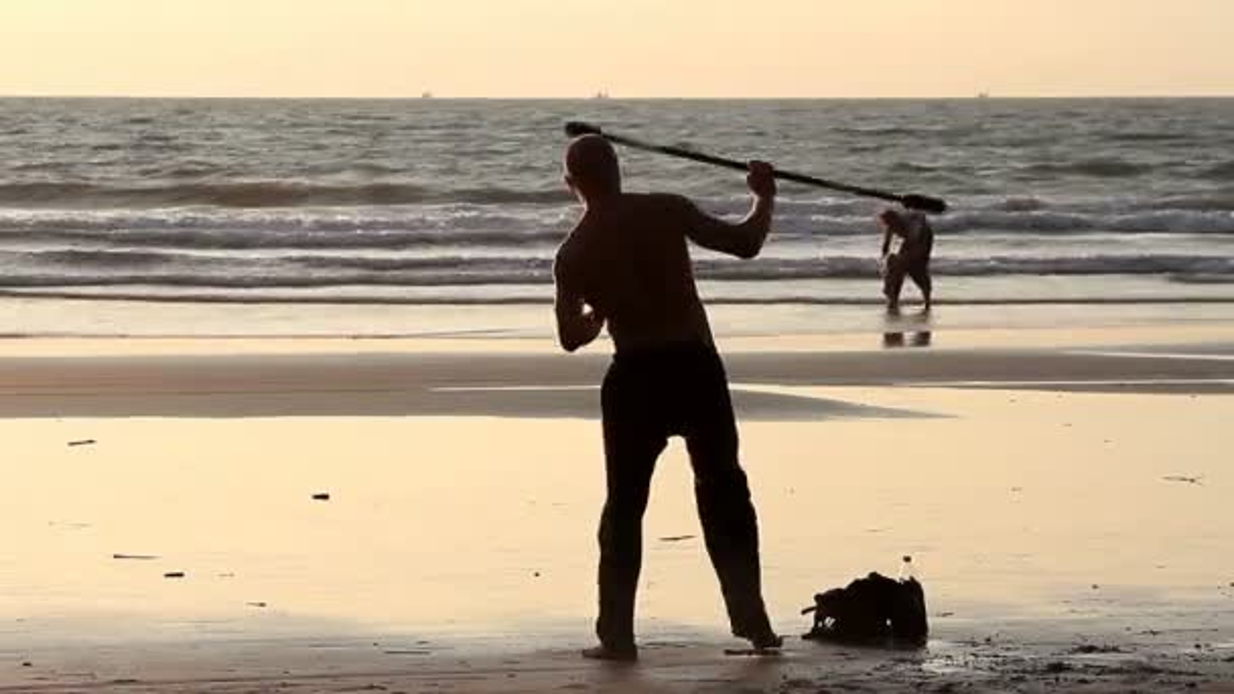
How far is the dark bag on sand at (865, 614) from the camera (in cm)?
1560.2
